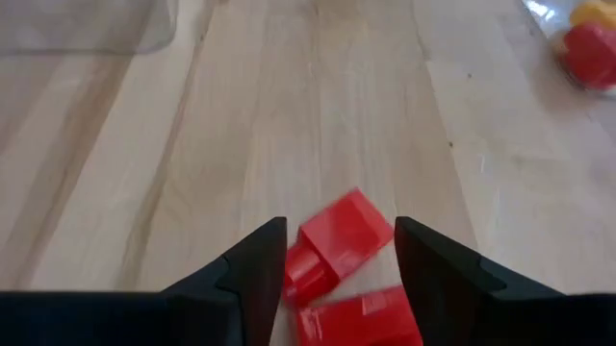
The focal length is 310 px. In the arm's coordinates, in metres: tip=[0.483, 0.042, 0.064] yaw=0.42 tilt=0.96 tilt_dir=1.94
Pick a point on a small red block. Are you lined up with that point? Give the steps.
Small red block: pixel (337, 241)
Where the gripper would land, going straight down: (328, 261)
Error right in the image ≈ 0.004 m
Error up in the image ≈ 0.009 m
Image right, in the arm's axes = (cos(yaw), sin(yaw)) = (cos(0.42), sin(0.42)) = (0.913, 0.408)
Image up, in the arm's axes = (-sin(yaw), cos(yaw)) = (-0.408, 0.913)
Move = error right × image right + error up × image up = 0.004 × (0.913, 0.408) + 0.009 × (-0.408, 0.913) = (0.000, 0.010) m
Goal = tip + move = (0.483, 0.042) + (0.000, 0.010) = (0.483, 0.052) m
Length of the move = √(0.000² + 0.010²) = 0.010 m
Lined up (within 0.02 m)? 0.010 < 0.02, so yes
